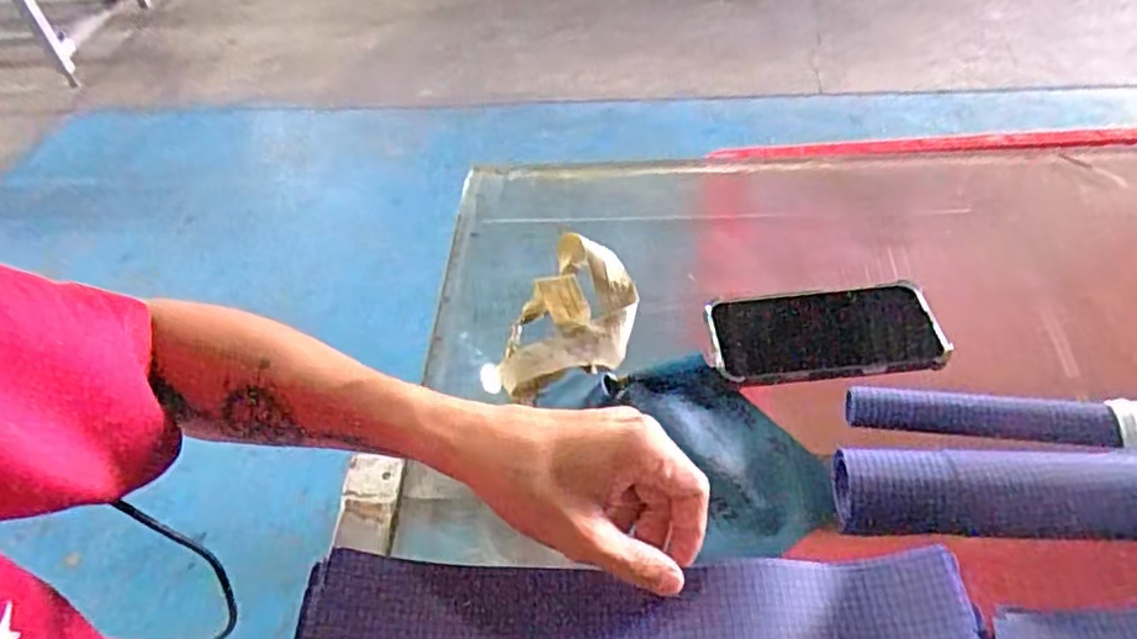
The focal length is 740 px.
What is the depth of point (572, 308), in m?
0.56
